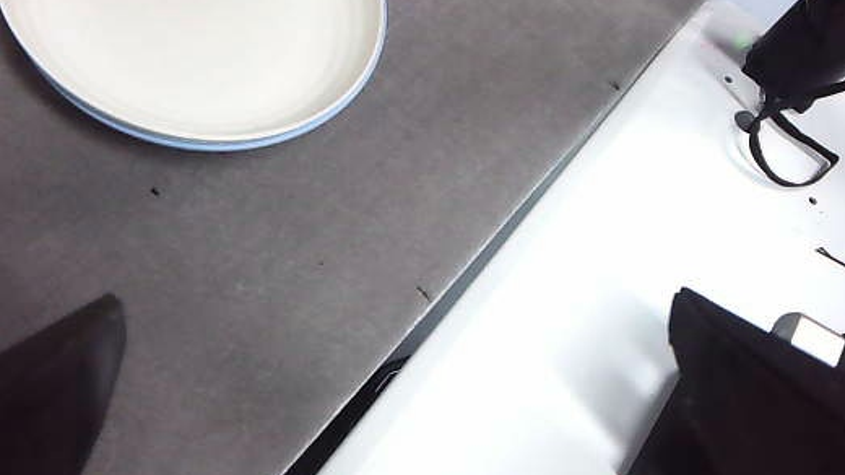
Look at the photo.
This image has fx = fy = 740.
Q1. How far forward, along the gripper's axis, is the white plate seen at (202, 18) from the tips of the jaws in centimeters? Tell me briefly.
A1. Roughly 33.8 centimetres.

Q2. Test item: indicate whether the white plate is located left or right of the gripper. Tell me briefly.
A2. Left for the white plate.

